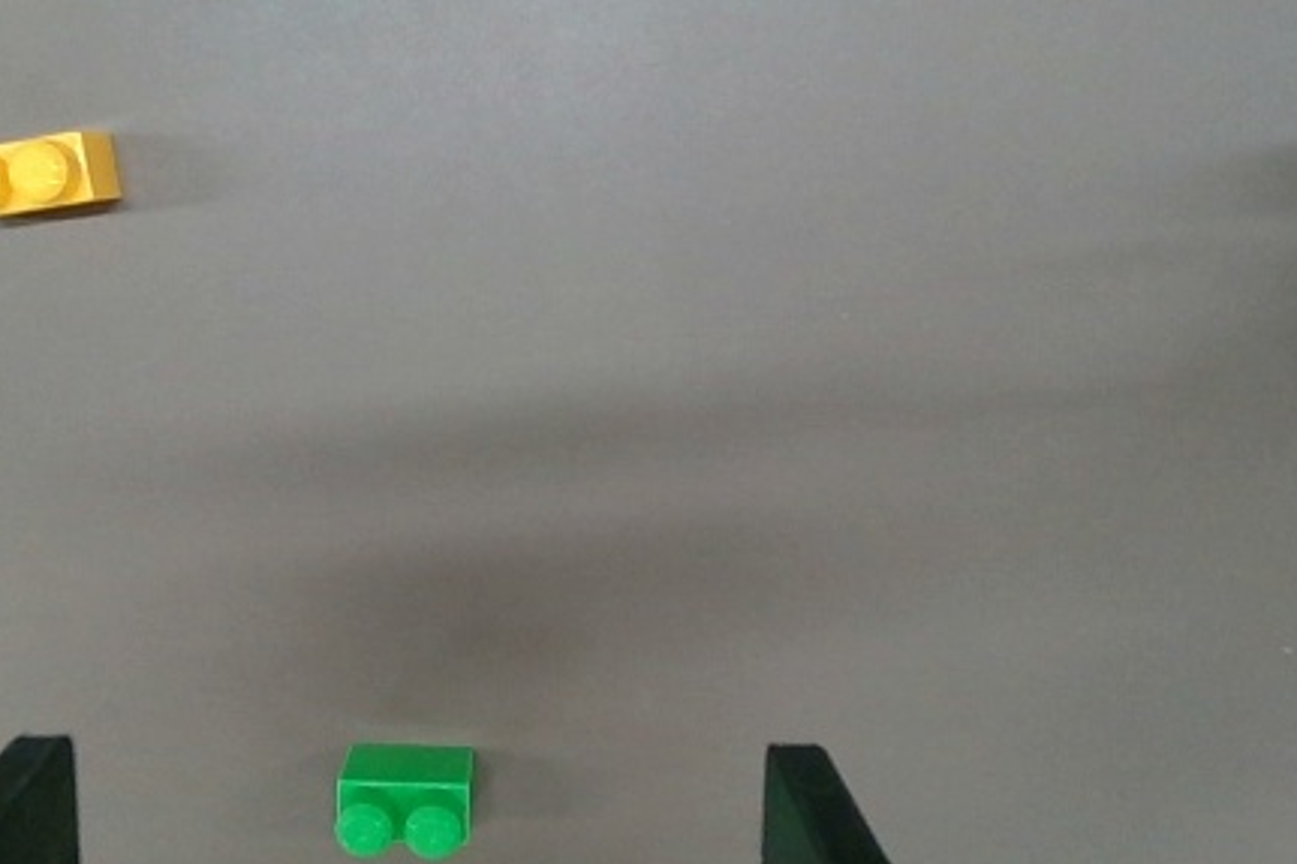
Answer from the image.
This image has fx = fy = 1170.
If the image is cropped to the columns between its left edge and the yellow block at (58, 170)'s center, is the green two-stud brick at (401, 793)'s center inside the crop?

No.

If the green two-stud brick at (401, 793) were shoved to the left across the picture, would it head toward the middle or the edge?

The edge.

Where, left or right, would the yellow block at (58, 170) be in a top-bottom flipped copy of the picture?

Left.

